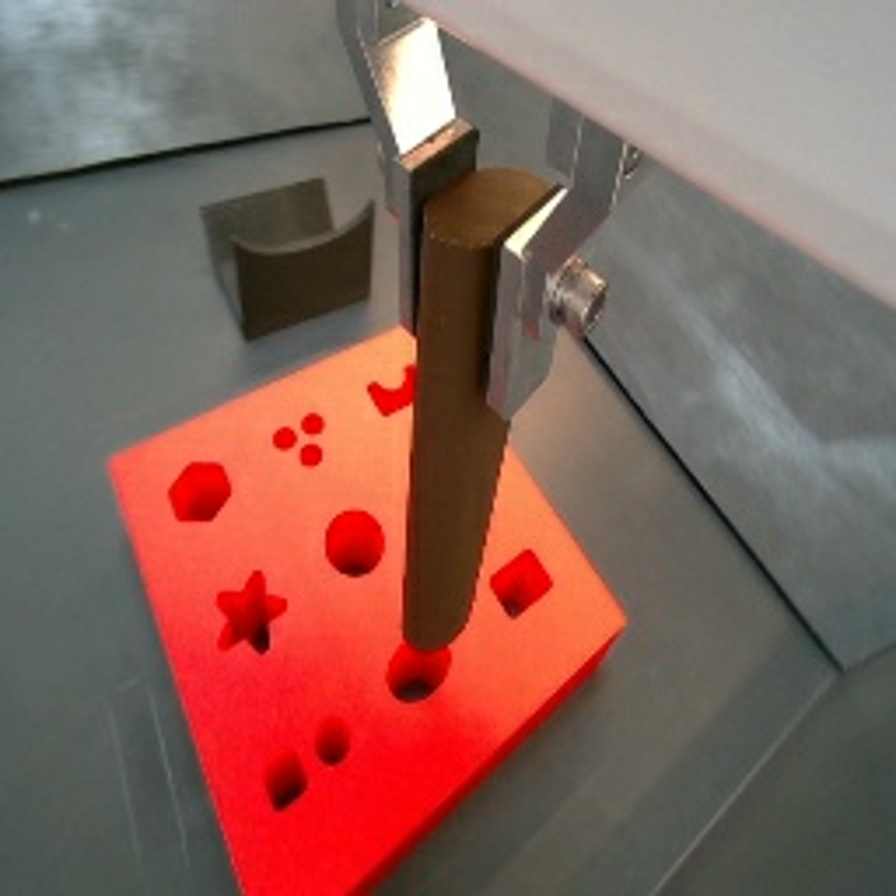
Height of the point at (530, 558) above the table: 4.5 centimeters
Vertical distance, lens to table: 32.9 centimeters
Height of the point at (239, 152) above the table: 0.0 centimeters
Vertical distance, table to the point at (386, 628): 4.9 centimeters
